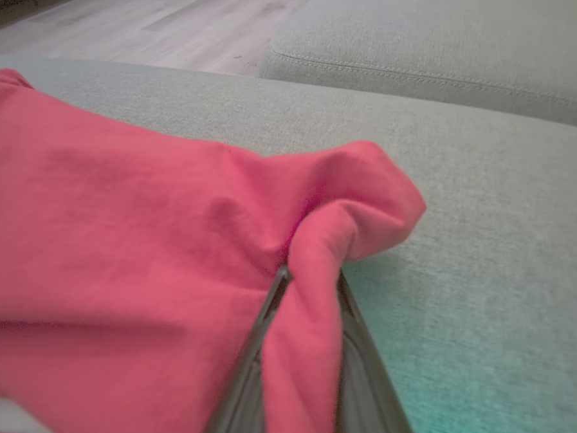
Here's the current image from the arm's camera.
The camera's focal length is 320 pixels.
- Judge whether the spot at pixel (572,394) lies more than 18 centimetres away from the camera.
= No.
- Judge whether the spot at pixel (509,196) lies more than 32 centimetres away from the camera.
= No.
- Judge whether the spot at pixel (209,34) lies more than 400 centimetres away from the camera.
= No.
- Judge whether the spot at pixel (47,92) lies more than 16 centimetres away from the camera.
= Yes.
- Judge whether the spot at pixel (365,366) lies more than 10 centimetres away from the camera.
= No.
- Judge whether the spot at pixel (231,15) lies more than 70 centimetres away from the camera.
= Yes.
